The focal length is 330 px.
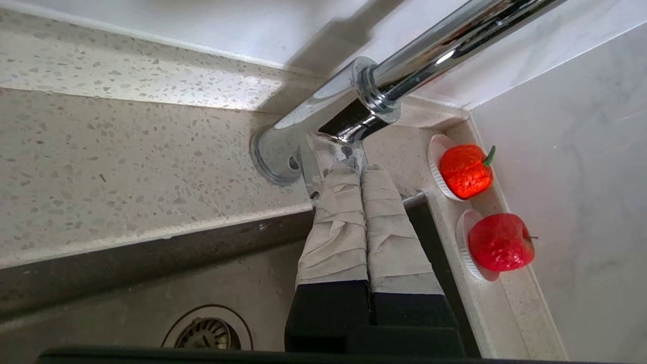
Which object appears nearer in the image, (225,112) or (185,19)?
(185,19)

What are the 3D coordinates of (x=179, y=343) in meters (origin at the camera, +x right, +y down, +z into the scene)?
(-0.162, 0.175, 0.364)

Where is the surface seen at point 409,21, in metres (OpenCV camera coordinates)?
(0.066, -0.129, 0.257)

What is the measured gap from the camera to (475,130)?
1.772ft

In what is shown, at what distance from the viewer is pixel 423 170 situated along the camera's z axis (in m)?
0.472

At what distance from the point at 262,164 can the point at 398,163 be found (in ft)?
0.724

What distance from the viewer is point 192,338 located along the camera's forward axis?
0.372m

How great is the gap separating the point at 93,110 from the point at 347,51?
0.182m

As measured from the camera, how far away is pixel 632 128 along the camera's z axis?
1.344 feet

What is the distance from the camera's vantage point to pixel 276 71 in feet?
0.825

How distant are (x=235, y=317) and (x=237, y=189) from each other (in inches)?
9.49

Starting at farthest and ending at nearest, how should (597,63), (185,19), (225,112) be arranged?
(597,63), (225,112), (185,19)

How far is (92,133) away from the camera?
0.630ft

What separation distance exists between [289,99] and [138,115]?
117 mm

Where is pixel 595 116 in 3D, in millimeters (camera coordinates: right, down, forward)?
(359, -94, 433)

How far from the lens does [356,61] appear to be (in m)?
0.216

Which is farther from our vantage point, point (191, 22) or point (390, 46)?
point (390, 46)

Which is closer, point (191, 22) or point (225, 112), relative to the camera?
point (191, 22)

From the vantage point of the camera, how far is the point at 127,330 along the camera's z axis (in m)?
0.333

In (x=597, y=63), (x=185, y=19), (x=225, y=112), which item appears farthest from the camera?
(x=597, y=63)

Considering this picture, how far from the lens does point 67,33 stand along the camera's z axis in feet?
0.531

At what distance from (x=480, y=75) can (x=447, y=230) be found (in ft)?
0.689

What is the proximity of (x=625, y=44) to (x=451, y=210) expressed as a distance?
0.971ft
